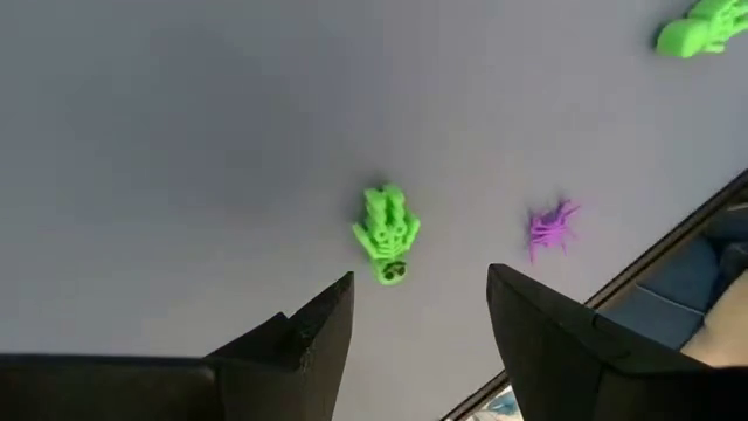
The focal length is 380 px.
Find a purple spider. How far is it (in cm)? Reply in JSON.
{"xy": [549, 223], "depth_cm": 16.6}
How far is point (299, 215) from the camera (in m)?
0.120
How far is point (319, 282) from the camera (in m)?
0.137
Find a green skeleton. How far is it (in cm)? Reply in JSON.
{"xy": [388, 234], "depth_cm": 12.1}
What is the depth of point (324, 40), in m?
0.096
